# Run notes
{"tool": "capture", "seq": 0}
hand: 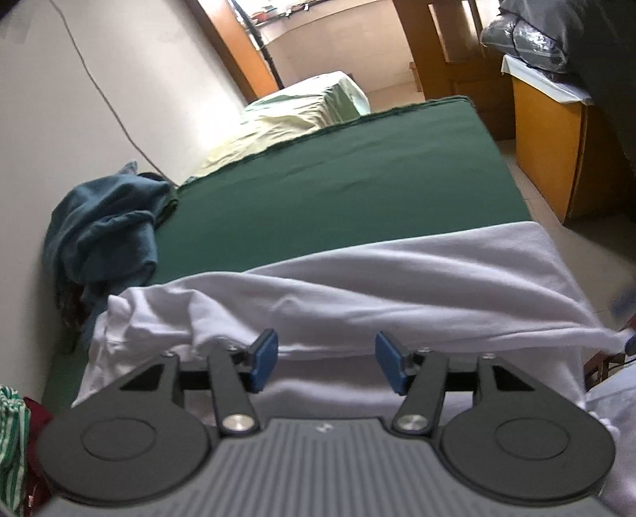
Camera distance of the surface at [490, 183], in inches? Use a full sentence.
The surface at [490, 183] is at a depth of 9.2 in.
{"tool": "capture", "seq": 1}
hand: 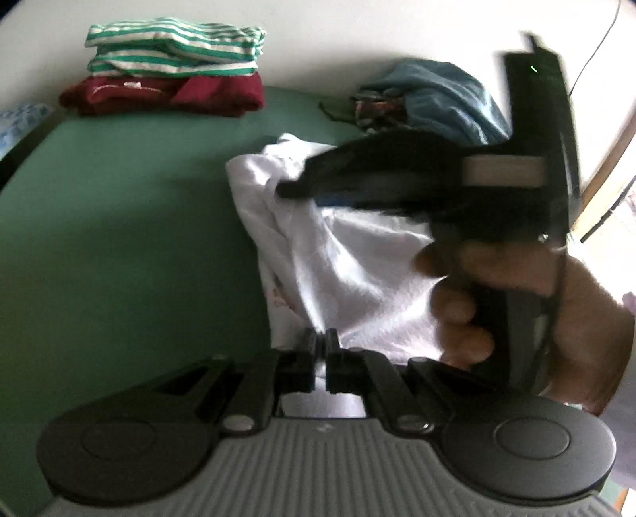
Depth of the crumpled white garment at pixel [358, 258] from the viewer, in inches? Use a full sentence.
Looking through the camera, the crumpled white garment at pixel [358, 258] is about 8.3 in away.
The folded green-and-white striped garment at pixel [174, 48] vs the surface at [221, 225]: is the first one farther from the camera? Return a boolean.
true
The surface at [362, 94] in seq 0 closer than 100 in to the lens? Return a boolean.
true
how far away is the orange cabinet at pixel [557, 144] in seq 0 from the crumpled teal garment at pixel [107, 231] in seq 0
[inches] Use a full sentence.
Measured point to point, the crumpled teal garment at pixel [107, 231] in seq 0 and the orange cabinet at pixel [557, 144] in seq 0 are 54.5 in apart.
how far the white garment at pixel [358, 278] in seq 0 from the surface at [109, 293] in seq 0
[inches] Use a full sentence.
A string stretched from the white garment at pixel [358, 278] in seq 0 to the surface at [109, 293] in seq 0 would measure 16.3 in.
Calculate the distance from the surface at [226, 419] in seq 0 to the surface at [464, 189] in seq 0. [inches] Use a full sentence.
Going straight from the surface at [226, 419] in seq 0 to the surface at [464, 189] in seq 0 covers 10.1 in.
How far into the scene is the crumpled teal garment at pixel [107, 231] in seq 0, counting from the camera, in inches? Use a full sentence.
In camera coordinates, the crumpled teal garment at pixel [107, 231] in seq 0 has a depth of 15.3 in.
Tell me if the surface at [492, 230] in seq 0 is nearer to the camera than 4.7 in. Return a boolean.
false
